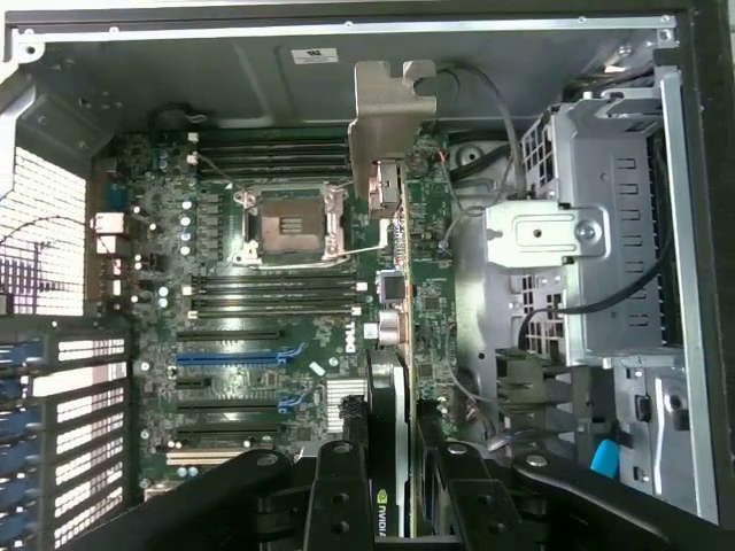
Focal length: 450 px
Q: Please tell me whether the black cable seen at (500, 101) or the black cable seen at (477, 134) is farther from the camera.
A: The black cable seen at (477, 134) is the farther one.
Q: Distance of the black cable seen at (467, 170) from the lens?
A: 17 inches.
